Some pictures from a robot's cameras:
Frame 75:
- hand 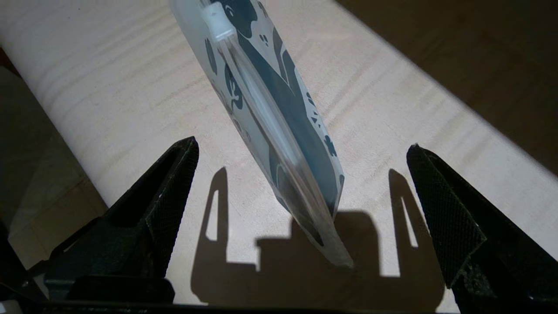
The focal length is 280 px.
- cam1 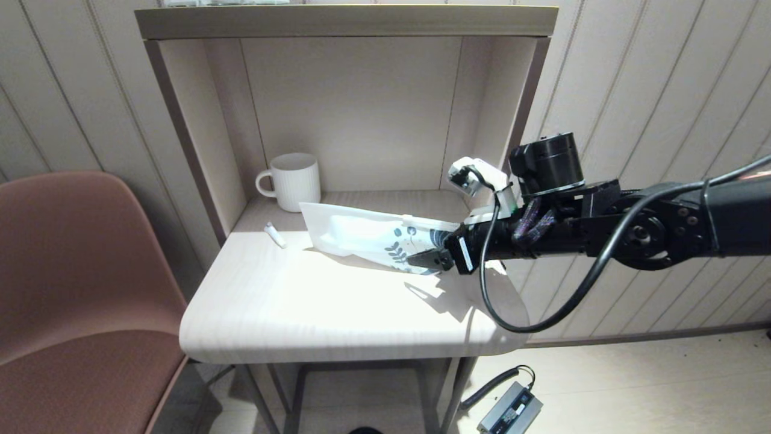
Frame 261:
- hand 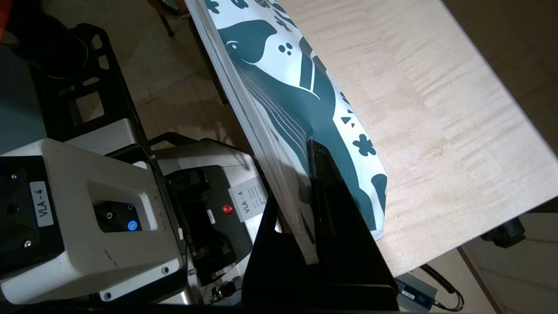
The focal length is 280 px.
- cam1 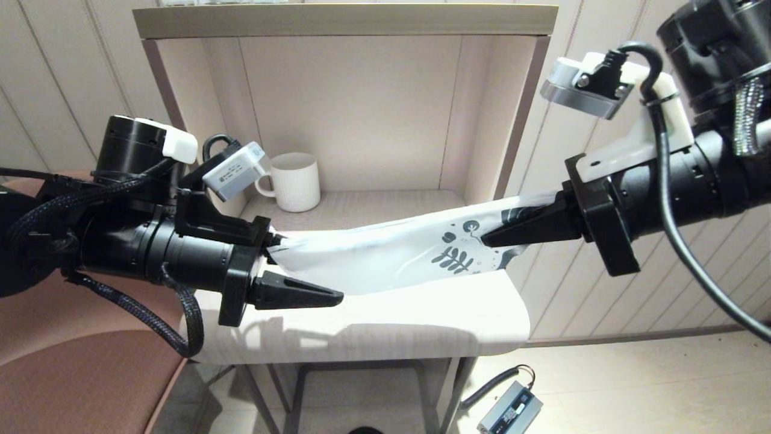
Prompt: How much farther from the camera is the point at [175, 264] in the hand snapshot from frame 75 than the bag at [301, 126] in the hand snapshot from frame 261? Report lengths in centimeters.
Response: 3.4 centimeters

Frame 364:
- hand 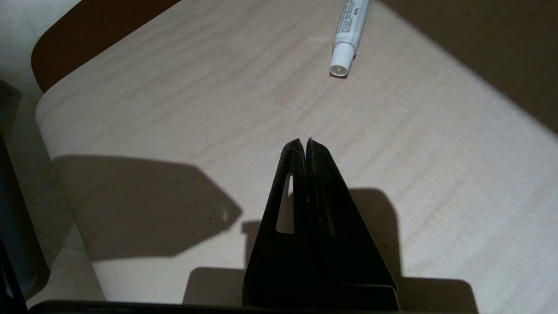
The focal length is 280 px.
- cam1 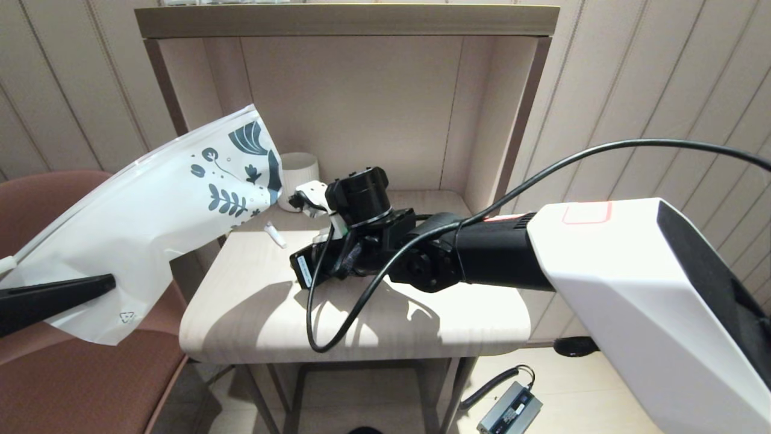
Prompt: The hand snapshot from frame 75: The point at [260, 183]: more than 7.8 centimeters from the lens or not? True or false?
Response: true

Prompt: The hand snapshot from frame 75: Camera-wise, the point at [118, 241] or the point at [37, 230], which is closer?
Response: the point at [118, 241]

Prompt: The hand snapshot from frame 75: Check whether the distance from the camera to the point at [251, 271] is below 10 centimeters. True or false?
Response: false

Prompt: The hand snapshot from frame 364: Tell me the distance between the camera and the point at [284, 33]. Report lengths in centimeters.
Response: ~15.1 centimeters

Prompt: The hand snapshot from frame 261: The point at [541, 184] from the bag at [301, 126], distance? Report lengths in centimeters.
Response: ~27.8 centimeters

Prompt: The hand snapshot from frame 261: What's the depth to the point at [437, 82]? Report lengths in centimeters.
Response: ~28.9 centimeters

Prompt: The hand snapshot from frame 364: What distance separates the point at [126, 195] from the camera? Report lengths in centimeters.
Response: ~13.4 centimeters

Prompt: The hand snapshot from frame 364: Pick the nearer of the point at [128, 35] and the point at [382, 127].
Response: the point at [382, 127]

